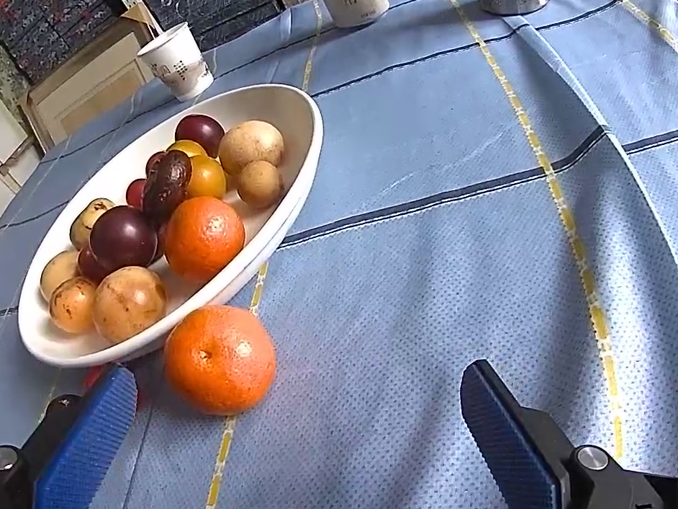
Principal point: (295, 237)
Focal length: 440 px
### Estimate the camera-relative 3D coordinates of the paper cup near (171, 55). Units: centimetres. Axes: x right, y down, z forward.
-15.1, -22.4, 47.4

